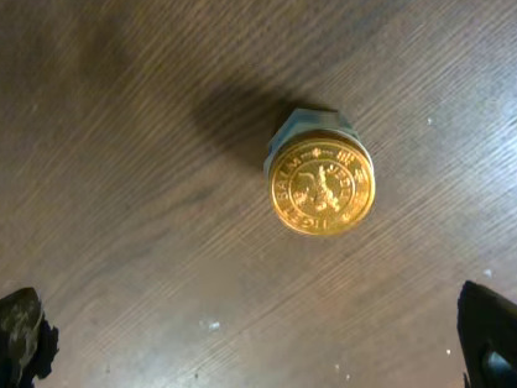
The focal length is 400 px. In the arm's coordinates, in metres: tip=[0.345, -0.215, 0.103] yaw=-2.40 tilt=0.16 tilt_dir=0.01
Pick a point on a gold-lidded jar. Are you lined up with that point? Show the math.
Gold-lidded jar: at (317, 166)
Where the gripper would land: (263, 164)
Error right in the picture ≈ 0.021 m
Error up in the picture ≈ 0.017 m
Picture right, in the arm's axes = (cos(yaw), sin(yaw)) = (cos(-2.40), sin(-2.40)) = (-0.737, -0.675)
Picture up, in the arm's axes = (-sin(yaw), cos(yaw)) = (0.675, -0.737)
Move = error right · picture right + error up · picture up = 0.021 · (-0.737, -0.675) + 0.017 · (0.675, -0.737) = (-0.004, -0.027) m
Goal = tip + move = (0.345, -0.215) + (-0.004, -0.027) = (0.341, -0.242) m
Distance to move = √((-0.004)² + (-0.027)²) = 0.027 m
Lined up (within 0.02 m)? 0.027 ≥ 0.02, so no
